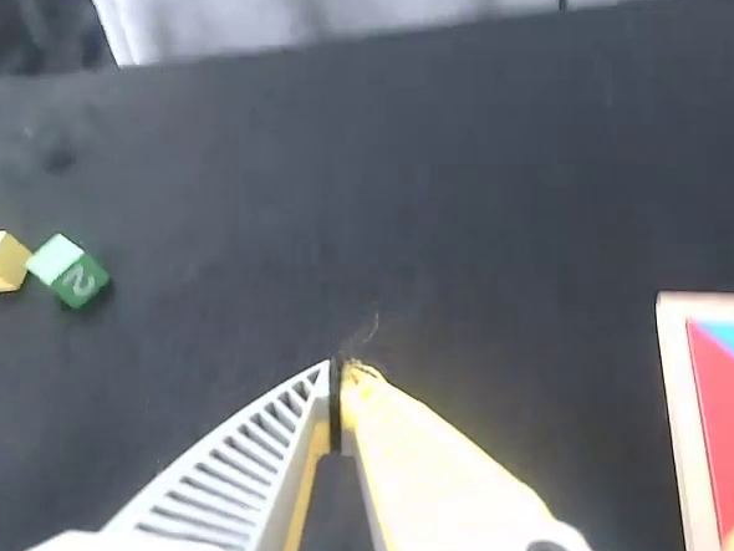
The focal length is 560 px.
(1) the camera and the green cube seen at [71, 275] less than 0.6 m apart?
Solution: yes
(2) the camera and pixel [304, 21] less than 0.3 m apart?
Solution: no
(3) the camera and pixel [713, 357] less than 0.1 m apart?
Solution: no
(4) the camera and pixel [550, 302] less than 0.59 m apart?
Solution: yes
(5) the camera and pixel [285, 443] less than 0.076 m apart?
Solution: no
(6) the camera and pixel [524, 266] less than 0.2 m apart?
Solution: no
